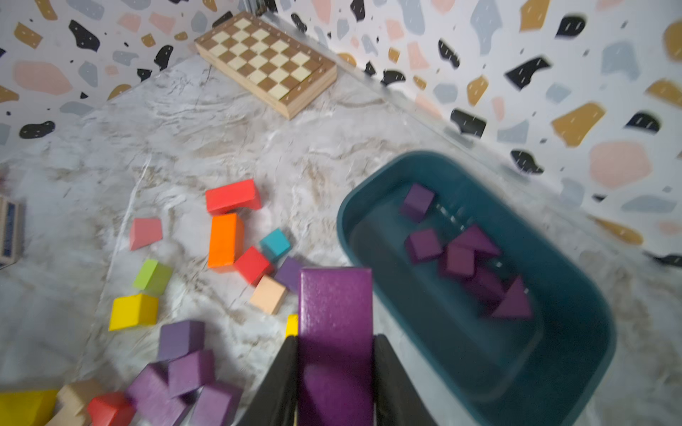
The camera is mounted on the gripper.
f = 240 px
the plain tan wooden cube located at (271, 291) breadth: 32 millimeters
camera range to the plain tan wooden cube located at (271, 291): 260 millimeters
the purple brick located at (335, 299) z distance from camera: 88 millimeters
